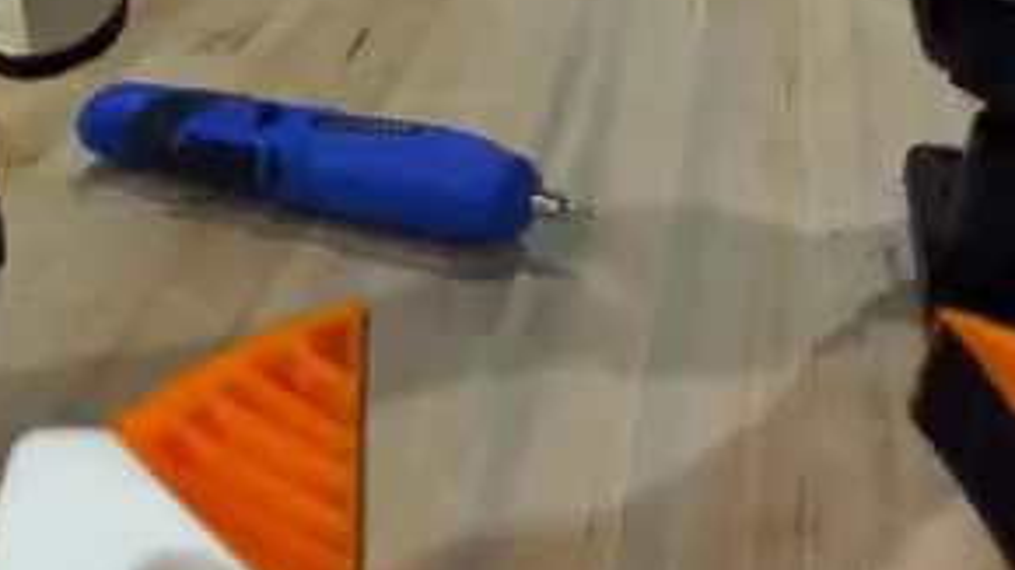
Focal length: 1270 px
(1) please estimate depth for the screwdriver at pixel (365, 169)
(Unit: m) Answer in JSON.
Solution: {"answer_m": 0.508}
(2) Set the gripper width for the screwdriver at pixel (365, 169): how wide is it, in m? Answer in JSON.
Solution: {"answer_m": 0.043}
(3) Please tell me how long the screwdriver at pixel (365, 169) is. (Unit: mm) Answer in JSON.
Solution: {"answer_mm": 214}
